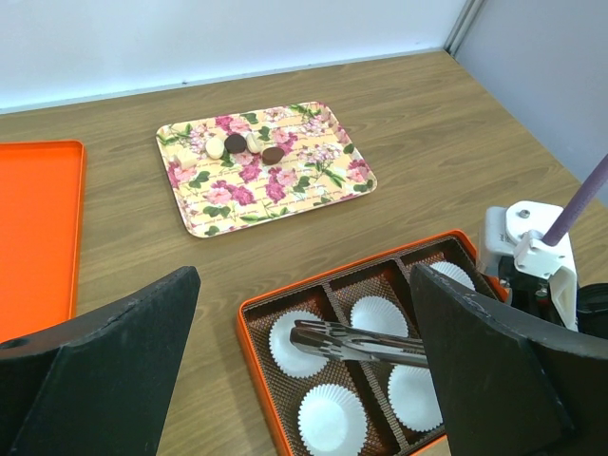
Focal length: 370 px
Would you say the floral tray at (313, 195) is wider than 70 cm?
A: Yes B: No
B

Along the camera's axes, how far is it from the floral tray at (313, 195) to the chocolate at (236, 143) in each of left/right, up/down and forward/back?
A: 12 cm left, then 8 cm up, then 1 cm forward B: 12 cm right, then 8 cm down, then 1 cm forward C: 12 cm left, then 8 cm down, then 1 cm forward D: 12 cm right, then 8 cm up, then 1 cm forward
A

